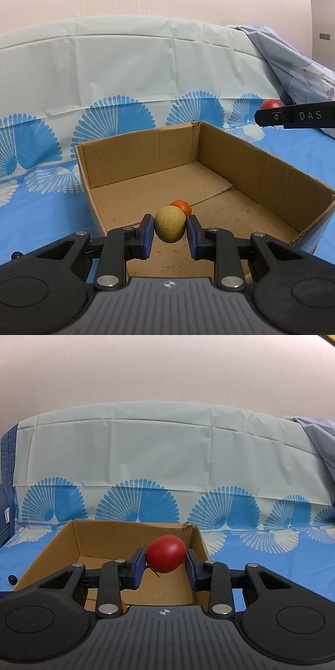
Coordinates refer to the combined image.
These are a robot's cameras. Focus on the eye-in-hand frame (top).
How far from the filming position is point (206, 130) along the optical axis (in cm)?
46.3

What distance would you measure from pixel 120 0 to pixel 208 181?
0.73 meters

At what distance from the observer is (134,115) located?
24.19 inches

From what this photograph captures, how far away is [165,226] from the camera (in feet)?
0.45

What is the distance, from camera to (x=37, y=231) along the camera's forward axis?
1.104ft

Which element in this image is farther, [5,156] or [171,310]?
[5,156]

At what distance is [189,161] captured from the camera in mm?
506

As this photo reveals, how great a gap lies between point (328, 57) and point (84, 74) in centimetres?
305.8

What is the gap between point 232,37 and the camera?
0.75 metres

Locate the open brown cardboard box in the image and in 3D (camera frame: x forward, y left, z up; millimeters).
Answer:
(267,161), at (332, -170, 11)

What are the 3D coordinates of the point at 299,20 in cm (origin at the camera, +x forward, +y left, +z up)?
(118.3, -110.0, 124.1)

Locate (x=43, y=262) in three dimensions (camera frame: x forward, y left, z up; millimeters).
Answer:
(63, 46, -35)

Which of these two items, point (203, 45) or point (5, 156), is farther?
point (203, 45)

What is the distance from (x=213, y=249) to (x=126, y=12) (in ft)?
2.76

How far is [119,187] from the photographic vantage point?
42.2 centimetres

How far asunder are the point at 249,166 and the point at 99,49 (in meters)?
0.50

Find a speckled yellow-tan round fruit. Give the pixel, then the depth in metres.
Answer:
(170,223), 0.137 metres

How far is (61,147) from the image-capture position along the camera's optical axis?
51.9cm

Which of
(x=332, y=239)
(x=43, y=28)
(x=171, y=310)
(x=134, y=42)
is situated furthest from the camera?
(x=134, y=42)
